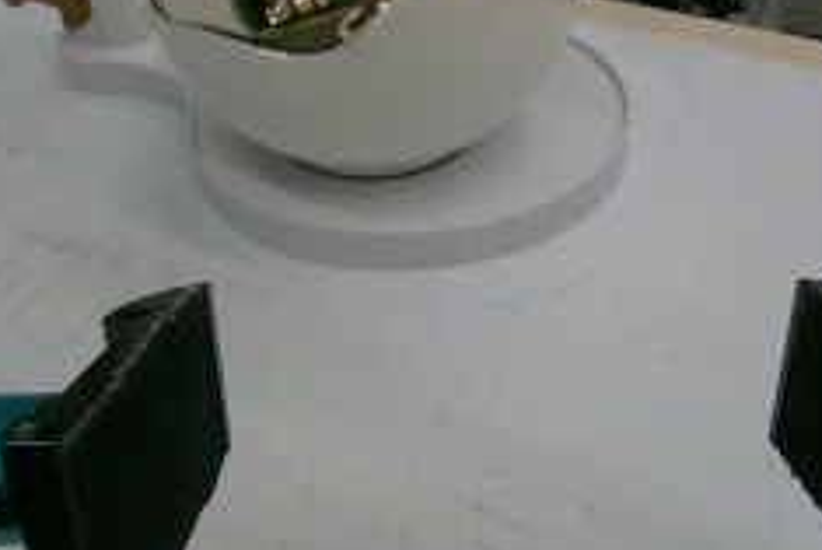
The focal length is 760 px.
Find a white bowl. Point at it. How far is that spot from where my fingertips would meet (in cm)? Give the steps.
Where the fingertips would meet: at (499, 415), depth ~ 11.2 cm
White bowl: at (372, 106), depth ~ 21.0 cm
Forward = object depth - fingertip depth = 21.0 - 11.2 = 9.8 cm
Right of the fingertips ~ -2.7 cm
Down from the fingertips ~ -7.9 cm
Distance = sqrt(forward**2 + right**2 + down**2) = sqrt(9.8**2 + (-2.7)**2 + (-7.9)**2) = 12.9 cm
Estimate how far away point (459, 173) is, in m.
0.256
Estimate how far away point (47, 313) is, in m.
0.234
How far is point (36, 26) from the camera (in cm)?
38.0
